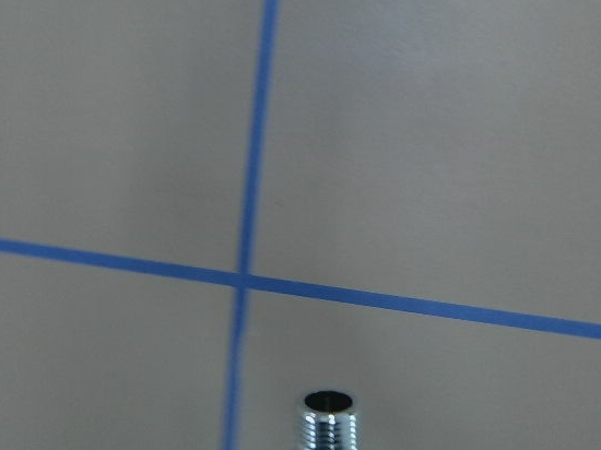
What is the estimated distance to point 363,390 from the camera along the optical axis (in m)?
0.347

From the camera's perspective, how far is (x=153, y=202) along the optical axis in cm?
34.7

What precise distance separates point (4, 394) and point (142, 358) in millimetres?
112

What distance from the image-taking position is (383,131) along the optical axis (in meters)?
0.332

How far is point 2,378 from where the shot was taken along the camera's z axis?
36.6 cm

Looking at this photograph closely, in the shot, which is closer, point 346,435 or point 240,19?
point 346,435

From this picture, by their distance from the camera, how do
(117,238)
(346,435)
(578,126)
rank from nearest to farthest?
(346,435), (578,126), (117,238)

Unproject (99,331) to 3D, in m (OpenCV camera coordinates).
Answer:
(-0.144, 0.076, 0.358)

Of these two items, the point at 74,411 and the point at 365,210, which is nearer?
the point at 365,210

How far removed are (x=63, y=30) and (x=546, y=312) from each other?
1.230ft

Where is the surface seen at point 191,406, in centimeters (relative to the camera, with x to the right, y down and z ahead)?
(-7.7, 13.0, 35.7)

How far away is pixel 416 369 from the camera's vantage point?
13.51 inches

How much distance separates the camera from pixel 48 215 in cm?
35.4

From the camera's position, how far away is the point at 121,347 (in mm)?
357

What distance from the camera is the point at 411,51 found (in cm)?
32.8

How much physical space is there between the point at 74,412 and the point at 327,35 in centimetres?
32.0

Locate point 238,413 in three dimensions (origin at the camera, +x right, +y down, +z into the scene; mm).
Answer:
(-43, 133, 354)

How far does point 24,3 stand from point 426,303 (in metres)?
0.342

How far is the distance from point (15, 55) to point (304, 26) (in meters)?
0.201

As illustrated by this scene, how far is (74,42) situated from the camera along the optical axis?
343 millimetres

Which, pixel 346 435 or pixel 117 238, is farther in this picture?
pixel 117 238

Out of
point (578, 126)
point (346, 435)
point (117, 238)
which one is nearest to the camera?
point (346, 435)

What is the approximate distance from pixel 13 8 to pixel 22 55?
1.27 inches
